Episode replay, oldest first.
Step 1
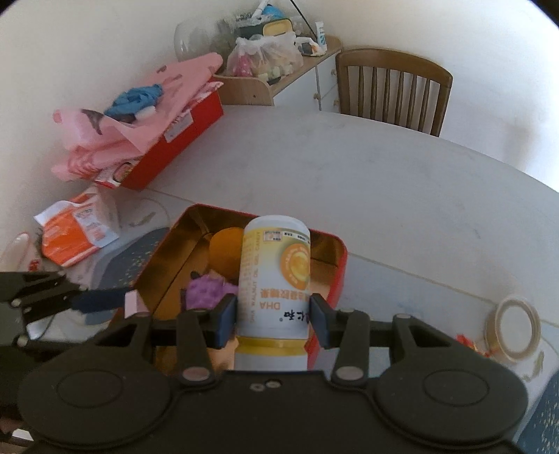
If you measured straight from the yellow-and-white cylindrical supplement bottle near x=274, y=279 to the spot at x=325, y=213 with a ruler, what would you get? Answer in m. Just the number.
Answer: 0.213
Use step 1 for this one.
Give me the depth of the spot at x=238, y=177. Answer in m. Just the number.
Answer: 0.399
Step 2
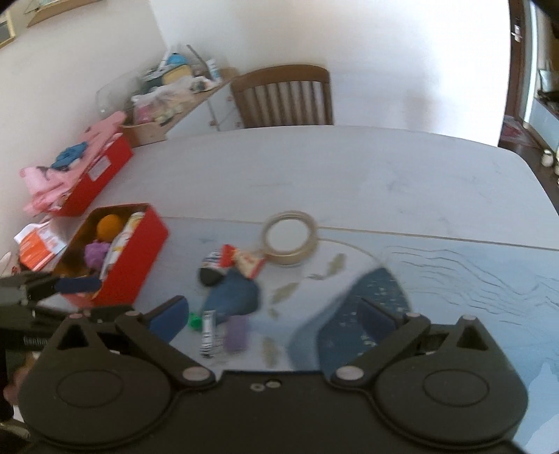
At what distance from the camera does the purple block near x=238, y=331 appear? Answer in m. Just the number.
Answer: 0.271
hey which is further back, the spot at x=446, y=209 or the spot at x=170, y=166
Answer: spot at x=170, y=166
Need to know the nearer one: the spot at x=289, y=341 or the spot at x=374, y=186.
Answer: spot at x=289, y=341
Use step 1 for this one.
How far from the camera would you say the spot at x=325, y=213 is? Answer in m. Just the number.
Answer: 0.326
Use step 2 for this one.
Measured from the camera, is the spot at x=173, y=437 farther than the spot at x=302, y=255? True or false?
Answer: false
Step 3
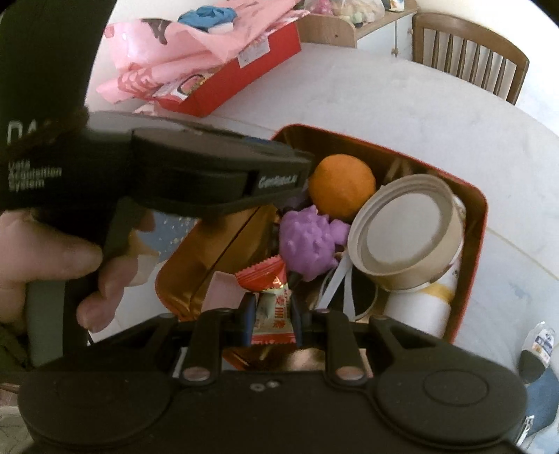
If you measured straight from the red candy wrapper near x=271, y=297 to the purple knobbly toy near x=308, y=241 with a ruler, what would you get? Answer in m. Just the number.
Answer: 0.052
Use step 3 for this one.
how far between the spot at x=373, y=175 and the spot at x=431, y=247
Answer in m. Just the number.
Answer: 0.088
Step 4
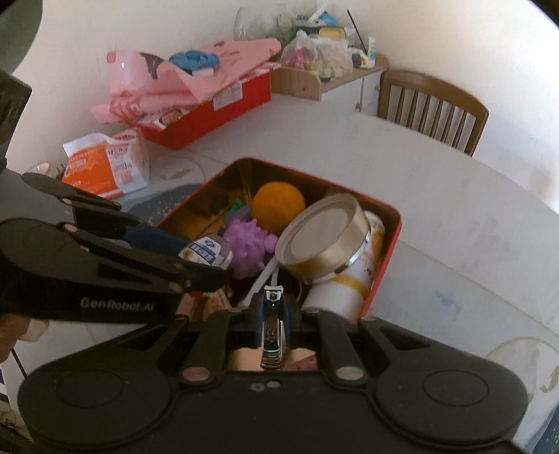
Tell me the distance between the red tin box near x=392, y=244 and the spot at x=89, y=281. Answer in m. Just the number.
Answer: 0.191
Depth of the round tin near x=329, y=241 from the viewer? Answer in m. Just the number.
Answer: 0.176
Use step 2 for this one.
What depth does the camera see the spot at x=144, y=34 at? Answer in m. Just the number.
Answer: 0.830
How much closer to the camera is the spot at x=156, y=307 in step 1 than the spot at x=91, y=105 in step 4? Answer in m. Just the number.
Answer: 0.156
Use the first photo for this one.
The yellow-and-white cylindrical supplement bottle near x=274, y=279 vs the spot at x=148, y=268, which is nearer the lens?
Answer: yellow-and-white cylindrical supplement bottle near x=274, y=279
